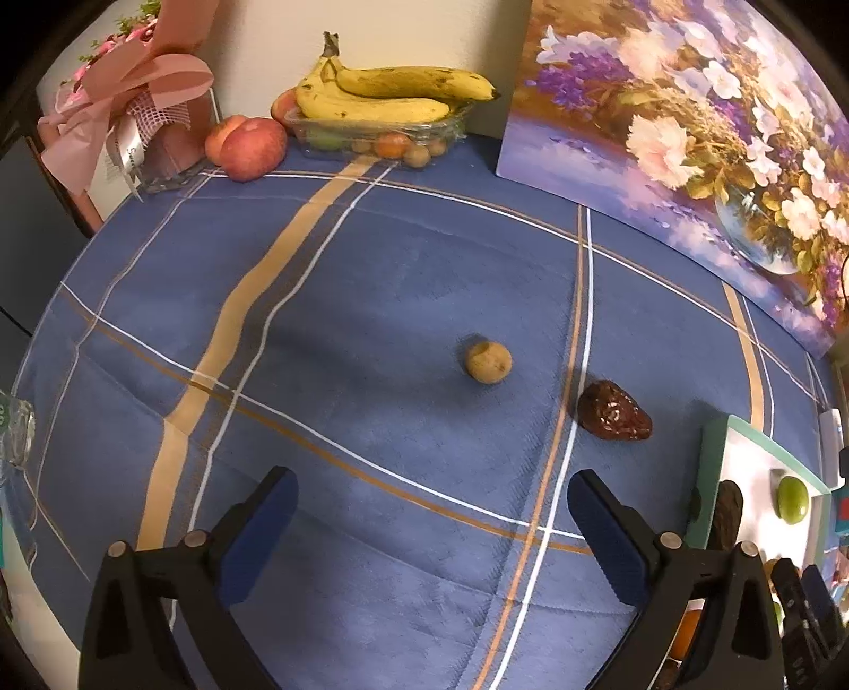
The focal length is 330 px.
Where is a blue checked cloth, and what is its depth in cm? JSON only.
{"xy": [329, 298], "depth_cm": 21.0}
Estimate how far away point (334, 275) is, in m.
0.22
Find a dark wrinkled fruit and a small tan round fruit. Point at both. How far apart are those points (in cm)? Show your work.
Dark wrinkled fruit: pixel (612, 412), depth ≈ 16.5 cm
Small tan round fruit: pixel (489, 362), depth ≈ 18.2 cm
Difference across the image ≈ 7.7 cm
Depth difference = 18.2 - 16.5 = 1.7 cm
Straight-line distance = √(difference across the image² + depth difference²) = √(7.7² + 1.7²) = 7.9 cm
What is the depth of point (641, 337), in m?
0.21
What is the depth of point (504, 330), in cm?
20.6
